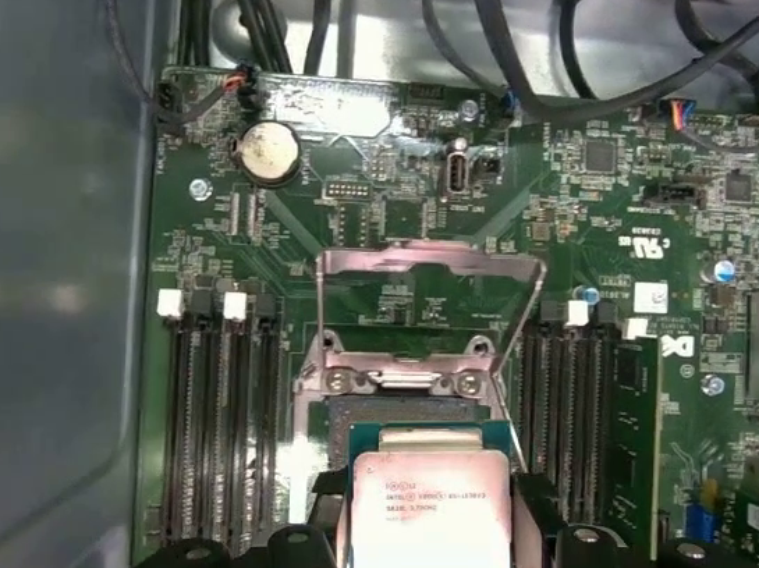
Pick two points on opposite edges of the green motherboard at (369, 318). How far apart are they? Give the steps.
Real size ≈ 22.6 cm
Opposite edges: (146, 318), (748, 318)
Apparent size = 748 − 146 = 602 px
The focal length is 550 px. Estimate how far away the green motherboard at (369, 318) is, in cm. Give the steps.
Distance = focal length × real size ÷ apparent size = 550 × 22.6 ÷ 602 = 20.6 cm
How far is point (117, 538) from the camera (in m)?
0.181
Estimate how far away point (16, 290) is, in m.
0.118
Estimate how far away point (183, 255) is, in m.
0.193
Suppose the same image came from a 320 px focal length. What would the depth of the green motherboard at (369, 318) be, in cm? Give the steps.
Distance = focal length × real size ÷ apparent size = 320 × 22.6 ÷ 602 = 12.0 cm
